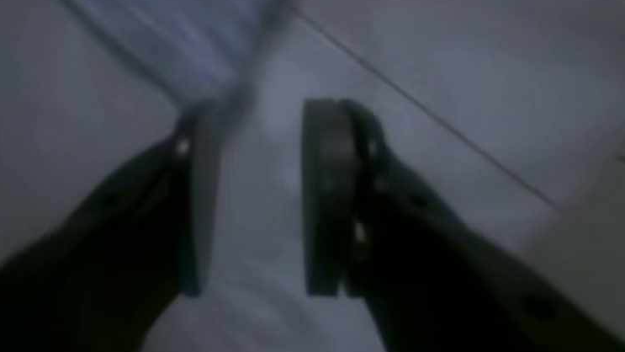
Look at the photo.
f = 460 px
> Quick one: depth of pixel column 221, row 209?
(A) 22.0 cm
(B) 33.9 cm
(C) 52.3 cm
(A) 22.0 cm
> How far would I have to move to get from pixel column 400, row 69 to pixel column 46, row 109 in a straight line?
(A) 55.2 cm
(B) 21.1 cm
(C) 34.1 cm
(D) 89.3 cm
(B) 21.1 cm
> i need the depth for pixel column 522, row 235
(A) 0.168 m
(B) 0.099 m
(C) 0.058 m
(A) 0.168 m
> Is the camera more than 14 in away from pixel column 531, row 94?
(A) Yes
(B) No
(B) No
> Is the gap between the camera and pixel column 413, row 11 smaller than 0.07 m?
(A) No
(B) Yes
(A) No
